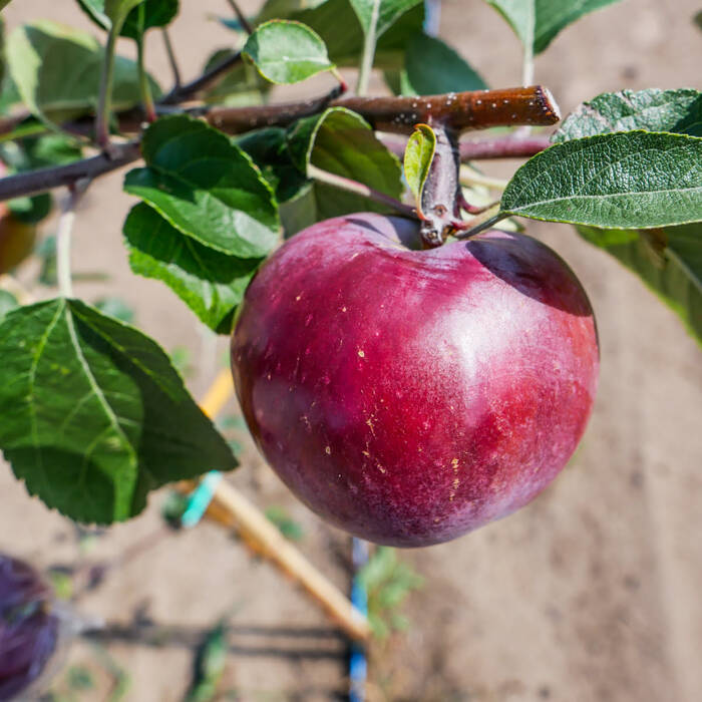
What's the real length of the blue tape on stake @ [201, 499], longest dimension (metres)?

about 0.043 metres

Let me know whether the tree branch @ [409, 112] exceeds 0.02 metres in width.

no

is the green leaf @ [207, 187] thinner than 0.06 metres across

yes

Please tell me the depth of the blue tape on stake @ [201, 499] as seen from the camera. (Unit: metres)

about 0.707 metres

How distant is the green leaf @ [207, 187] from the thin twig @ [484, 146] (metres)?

about 0.070 metres

